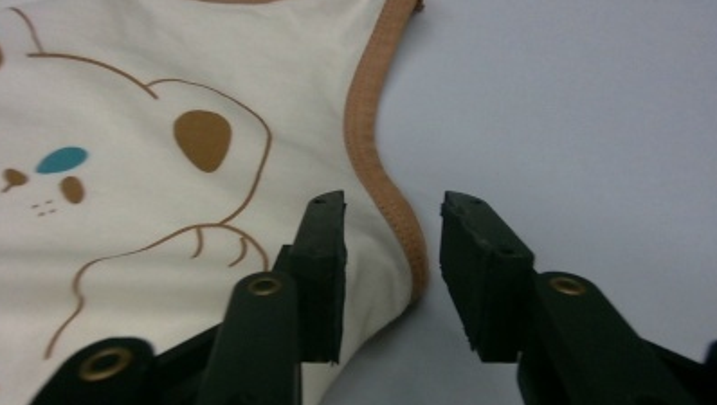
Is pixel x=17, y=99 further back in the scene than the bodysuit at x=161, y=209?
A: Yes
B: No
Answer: A
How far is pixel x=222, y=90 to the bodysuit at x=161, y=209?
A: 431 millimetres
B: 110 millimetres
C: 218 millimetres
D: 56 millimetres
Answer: D
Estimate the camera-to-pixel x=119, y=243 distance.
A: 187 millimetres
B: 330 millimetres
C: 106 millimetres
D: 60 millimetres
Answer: C
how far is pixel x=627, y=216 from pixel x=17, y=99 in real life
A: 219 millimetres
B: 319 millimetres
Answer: A
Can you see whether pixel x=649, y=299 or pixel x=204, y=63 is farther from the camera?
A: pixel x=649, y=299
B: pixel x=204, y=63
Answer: B
